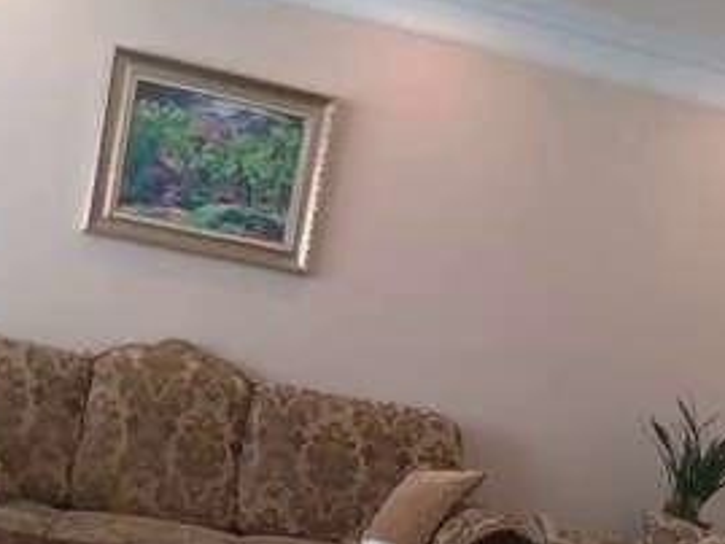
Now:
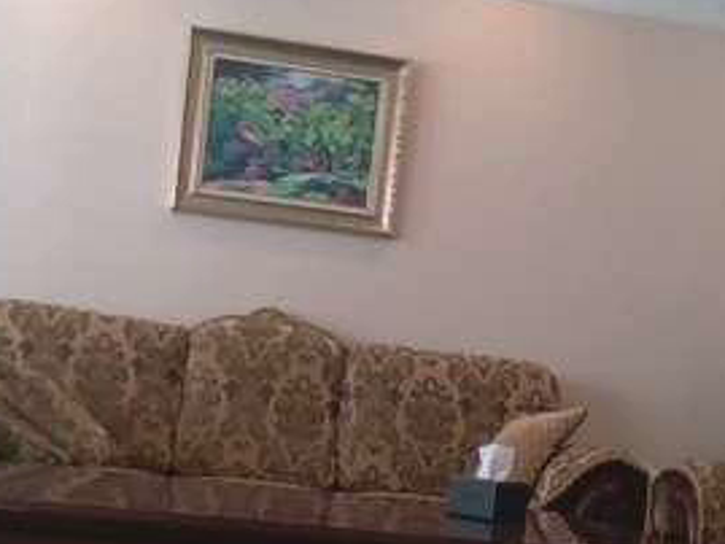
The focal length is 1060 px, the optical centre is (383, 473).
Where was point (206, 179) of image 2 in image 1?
[122, 202]
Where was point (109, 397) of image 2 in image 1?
[6, 425]
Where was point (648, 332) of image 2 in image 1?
[555, 385]
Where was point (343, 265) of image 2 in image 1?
[257, 299]
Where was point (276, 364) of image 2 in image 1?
[180, 400]
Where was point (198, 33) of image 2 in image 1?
[121, 53]
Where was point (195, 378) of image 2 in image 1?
[96, 410]
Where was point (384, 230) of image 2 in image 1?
[299, 267]
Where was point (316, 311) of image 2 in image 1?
[226, 344]
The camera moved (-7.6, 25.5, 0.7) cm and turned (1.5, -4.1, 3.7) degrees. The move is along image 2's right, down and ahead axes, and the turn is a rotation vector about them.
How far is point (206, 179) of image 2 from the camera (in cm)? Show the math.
In image 1: (122, 202)
Lens distortion: small
Without the rotation = (122, 202) rotated by (-1.5, 4.1, -3.7) degrees = (187, 250)
Parallax in y = 250 - 179 = 71 px
Pixels from centre = 250 - 473 = -223 px
Depth = (focal length · move down - pixels from centre · move ahead) / parallax = (1060 · 25.5 - (-223) · 0.7) / 71 = (27030 - (-156.1)) / 71 = 27186.1 / 71 = 382.9 cm
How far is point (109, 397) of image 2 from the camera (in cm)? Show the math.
In image 1: (6, 425)
Lens distortion: small
Without the rotation = (6, 425) rotated by (-1.5, 4.1, -3.7) degrees = (88, 475)
Parallax in y = 475 - 397 = 78 px
Pixels from centre = 475 - 473 = 2 px
Depth = (focal length · move down - pixels from centre · move ahead) / parallax = (1060 · 25.5 - 2 · 0.7) / 78 = (27030 - 1.4) / 78 = 27028.6 / 78 = 346.5 cm
